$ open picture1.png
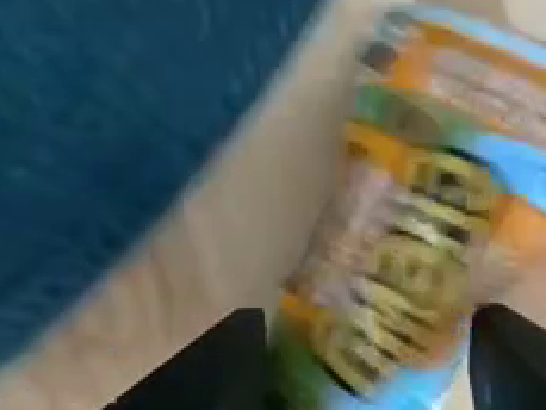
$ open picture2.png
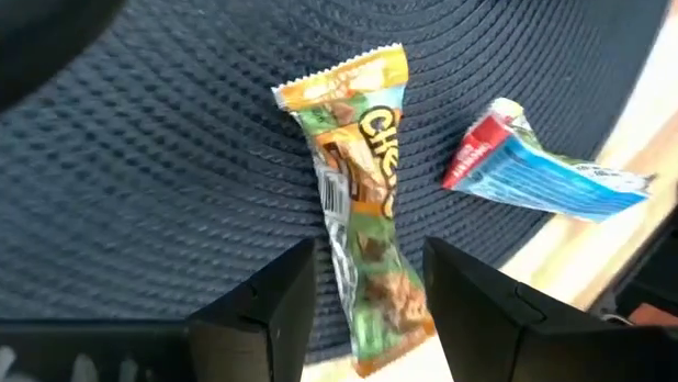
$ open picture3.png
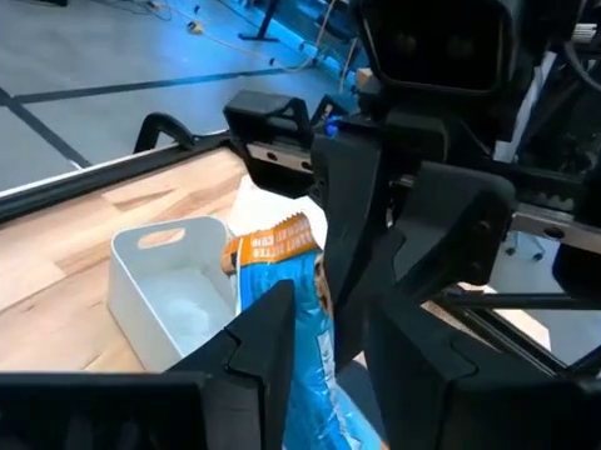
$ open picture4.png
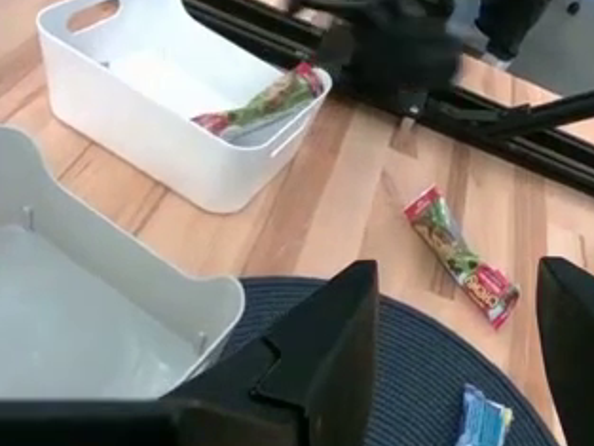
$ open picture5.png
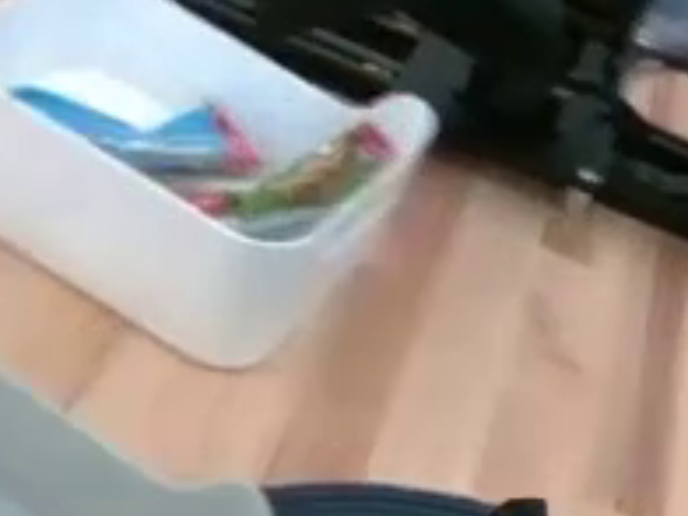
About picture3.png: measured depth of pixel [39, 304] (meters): 0.379
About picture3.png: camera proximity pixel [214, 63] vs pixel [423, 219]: pixel [423, 219]
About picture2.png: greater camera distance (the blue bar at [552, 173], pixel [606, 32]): pixel [606, 32]
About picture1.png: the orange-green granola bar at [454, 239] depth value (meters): 0.097
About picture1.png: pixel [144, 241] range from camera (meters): 0.114
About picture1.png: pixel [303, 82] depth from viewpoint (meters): 0.113
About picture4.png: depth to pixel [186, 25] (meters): 0.567
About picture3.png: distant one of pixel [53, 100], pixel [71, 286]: pixel [53, 100]
